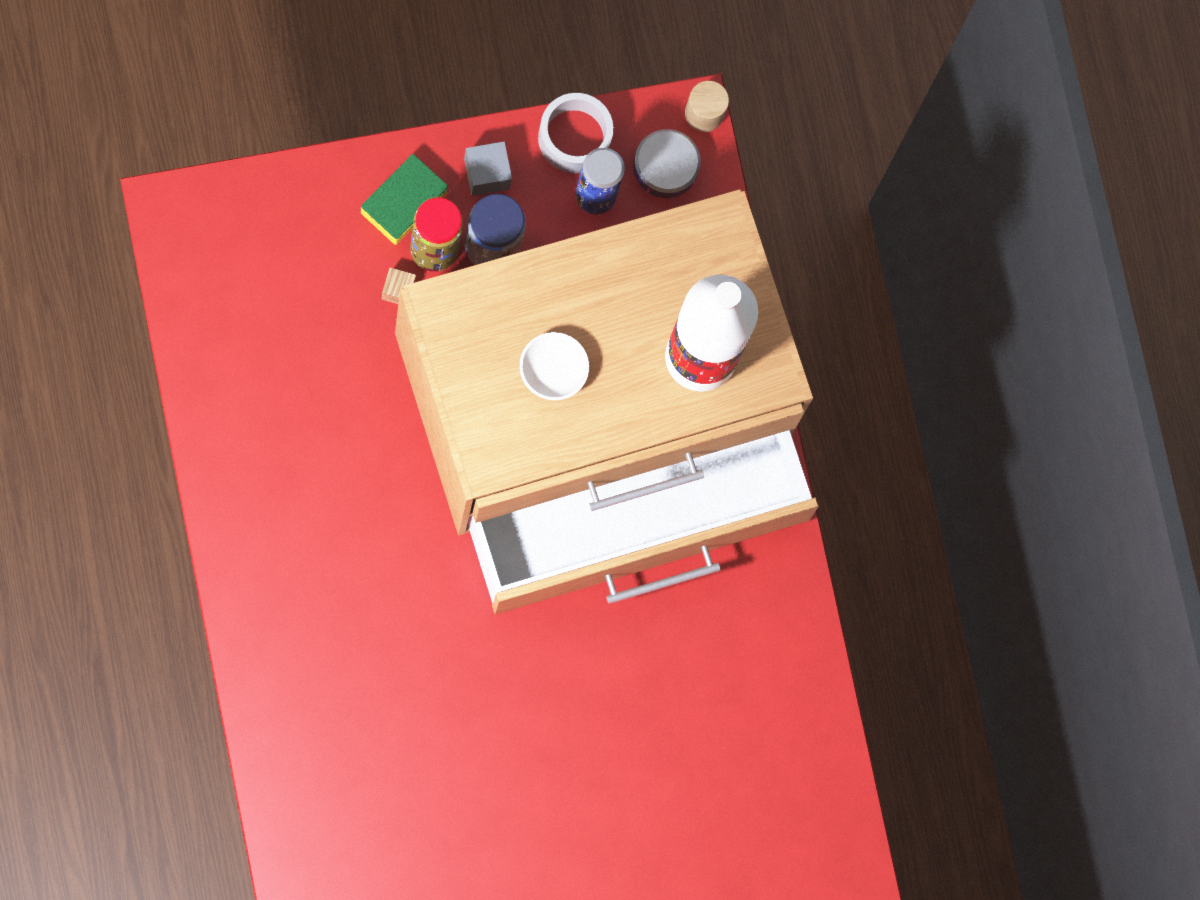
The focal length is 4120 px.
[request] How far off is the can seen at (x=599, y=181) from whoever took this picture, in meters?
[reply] 5.19
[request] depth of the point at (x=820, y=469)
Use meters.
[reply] 6.20
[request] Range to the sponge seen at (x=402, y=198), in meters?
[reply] 5.27
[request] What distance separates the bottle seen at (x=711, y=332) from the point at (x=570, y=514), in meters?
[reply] 0.50
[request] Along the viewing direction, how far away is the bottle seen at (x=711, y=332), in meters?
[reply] 4.80
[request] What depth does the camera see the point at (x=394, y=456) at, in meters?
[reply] 5.23
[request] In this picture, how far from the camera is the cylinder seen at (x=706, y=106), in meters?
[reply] 5.30
